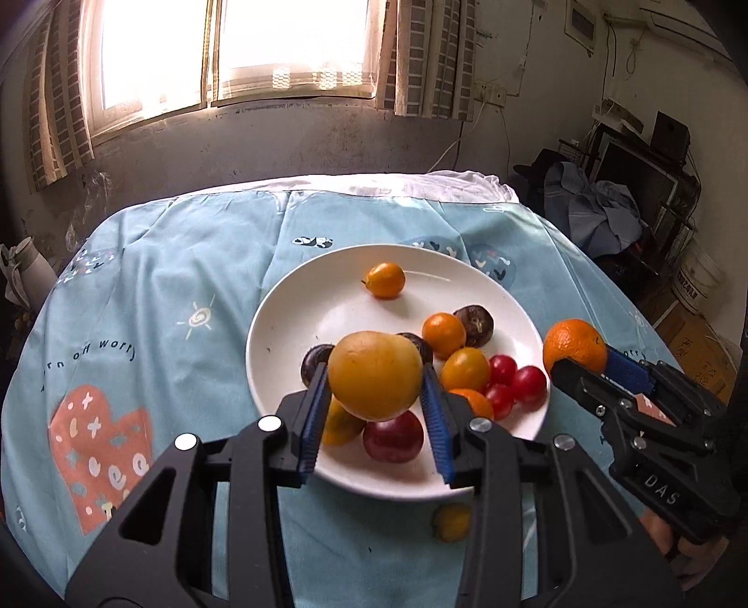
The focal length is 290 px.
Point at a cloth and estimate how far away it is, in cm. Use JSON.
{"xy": [133, 349], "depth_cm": 19.5}
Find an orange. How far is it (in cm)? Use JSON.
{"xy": [572, 338], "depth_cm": 12.9}
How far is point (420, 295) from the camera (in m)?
0.297
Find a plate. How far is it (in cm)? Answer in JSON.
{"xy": [320, 302], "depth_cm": 27.3}
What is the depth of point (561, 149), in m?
1.045
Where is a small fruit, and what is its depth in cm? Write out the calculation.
Position in the image: (385, 279)
Edges: (372, 293), (399, 266)
Span in pixels = √((399 - 372)² + (293 - 266)²) = 38 px
Real span ≈ 3.7 cm
Depth = focal length × real span / span in pixels = 290 × 3.7 / 38 = 28.2 cm
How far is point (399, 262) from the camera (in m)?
0.311
